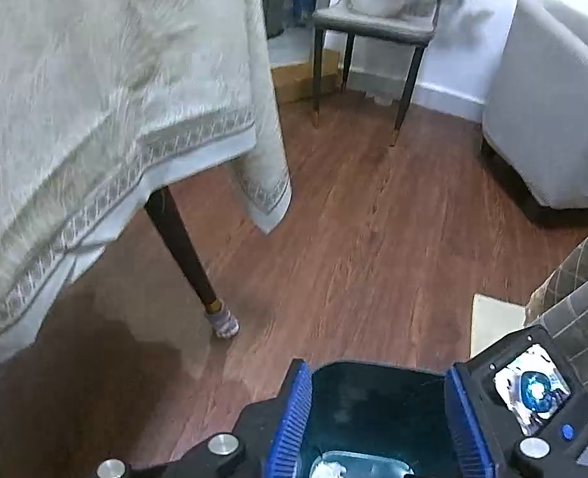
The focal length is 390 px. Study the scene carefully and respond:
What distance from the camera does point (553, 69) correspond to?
2.762 feet

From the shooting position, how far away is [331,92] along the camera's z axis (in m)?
1.71

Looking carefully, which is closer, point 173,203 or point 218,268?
point 173,203

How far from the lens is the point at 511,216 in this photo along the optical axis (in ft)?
3.54

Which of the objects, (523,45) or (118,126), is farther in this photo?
(523,45)

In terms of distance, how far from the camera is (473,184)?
1201 mm

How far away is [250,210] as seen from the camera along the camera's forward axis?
54.3cm

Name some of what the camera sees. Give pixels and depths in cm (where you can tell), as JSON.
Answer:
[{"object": "grey armchair", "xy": [577, 104], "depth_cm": 78.6}, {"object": "cream cloth", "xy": [48, 91]}]

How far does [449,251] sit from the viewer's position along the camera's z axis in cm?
95.2

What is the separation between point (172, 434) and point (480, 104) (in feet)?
5.57

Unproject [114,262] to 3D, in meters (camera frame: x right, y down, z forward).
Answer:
(-0.456, 0.049, 0.911)

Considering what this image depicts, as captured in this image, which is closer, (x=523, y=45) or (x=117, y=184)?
(x=117, y=184)

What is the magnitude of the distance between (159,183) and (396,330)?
23.09 inches

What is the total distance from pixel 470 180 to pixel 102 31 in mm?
1229

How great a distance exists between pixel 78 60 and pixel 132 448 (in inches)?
24.21

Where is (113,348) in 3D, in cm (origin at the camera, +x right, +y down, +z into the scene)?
(-38.6, 21.3, 73.5)

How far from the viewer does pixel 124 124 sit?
0.30 meters

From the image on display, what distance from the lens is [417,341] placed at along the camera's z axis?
75.4cm
